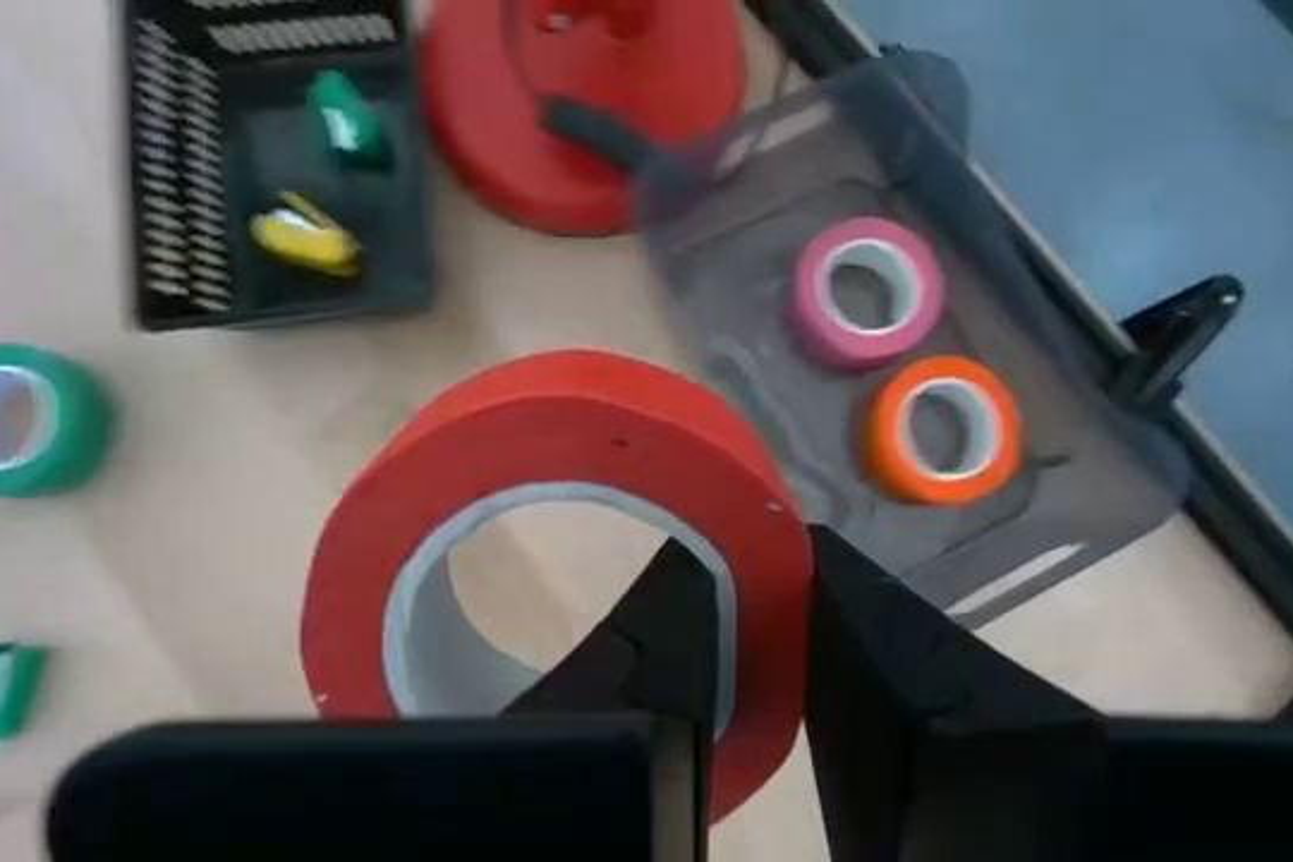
Which way would you flick the pink roll at (870, 243), left or right from the camera's view, to widen its gap to the red tape roll at (578, 417)?
Right
With the photo rotated by one half turn, is the pink roll at (870, 243) to the right or left of the red tape roll at (578, 417)?
Left
To get the pink roll at (870, 243) sharp after focusing on the red tape roll at (578, 417), would the focus have to move closer in?
No
Does the red tape roll at (578, 417) fail to be farther from the lens than the pink roll at (870, 243)?
Yes
